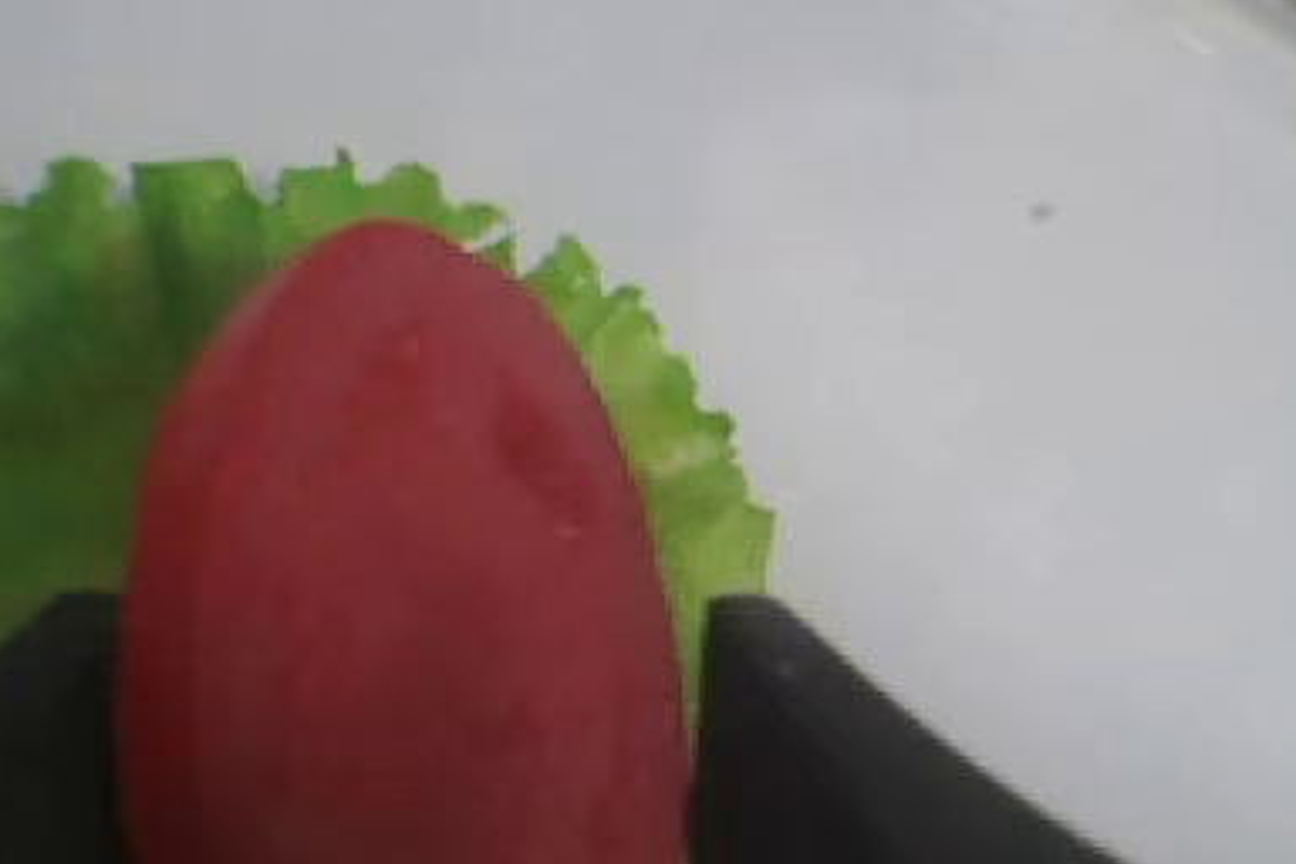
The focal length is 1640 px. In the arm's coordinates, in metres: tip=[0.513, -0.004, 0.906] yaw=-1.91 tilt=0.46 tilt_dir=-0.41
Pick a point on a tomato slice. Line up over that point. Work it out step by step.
Tomato slice: at (403, 703)
Going straight down, the gripper lands at: (422, 719)
Error right in the image ≈ -0.002 m
Error up in the image ≈ 0.002 m
Image right, in the arm's axes = (cos(yaw), sin(yaw)) = (cos(-1.91), sin(-1.91)) = (-0.333, -0.943)
Image up, in the arm's axes = (-sin(yaw), cos(yaw)) = (0.943, -0.333)
Move = error right × image right + error up × image up = -0.002 × (-0.333, -0.943) + 0.002 × (0.943, -0.333) = (0.003, 0.001) m
Goal = tip + move = (0.513, -0.004) + (0.003, 0.001) = (0.516, -0.003) m
Distance to move = √(0.003² + 0.001²) = 0.003 m
Already lined up (within 0.02 m)? 0.003 < 0.02, so yes
